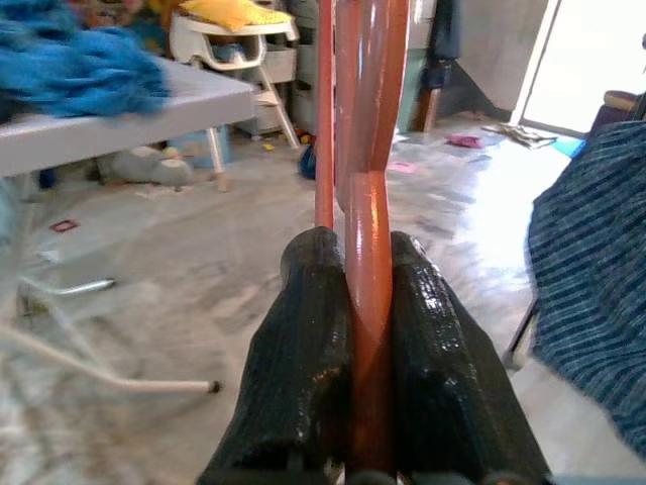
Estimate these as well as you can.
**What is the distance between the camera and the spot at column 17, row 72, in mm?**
443

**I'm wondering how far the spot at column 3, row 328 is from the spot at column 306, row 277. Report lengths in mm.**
801

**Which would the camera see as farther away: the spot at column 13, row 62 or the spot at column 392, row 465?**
spot at column 13, row 62

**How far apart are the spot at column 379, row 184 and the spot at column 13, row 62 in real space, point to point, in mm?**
531

